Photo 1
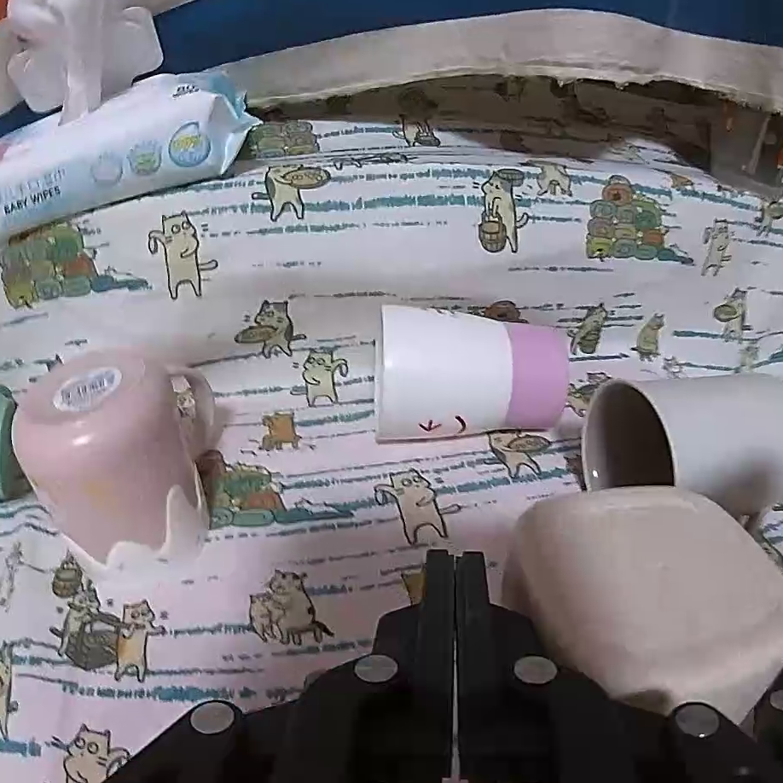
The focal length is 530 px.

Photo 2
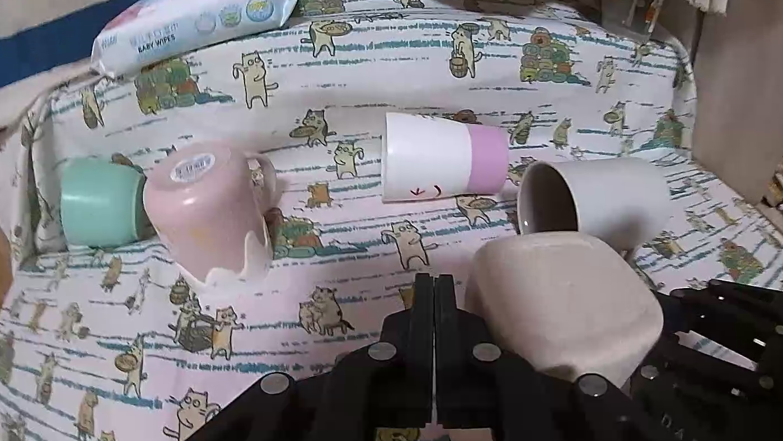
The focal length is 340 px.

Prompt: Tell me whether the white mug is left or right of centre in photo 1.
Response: right

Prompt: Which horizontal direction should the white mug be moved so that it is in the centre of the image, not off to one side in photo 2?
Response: left

